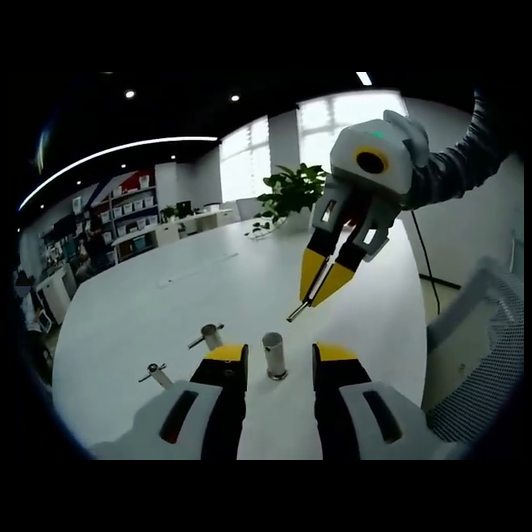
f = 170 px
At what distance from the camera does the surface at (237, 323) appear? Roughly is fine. 1 ft.
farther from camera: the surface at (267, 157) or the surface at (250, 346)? The surface at (267, 157).
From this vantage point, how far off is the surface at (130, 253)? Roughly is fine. 10 ft.
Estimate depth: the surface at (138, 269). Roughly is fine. 2 ft.
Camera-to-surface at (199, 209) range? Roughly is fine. 11 ft.
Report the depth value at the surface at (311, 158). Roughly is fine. 7 ft.
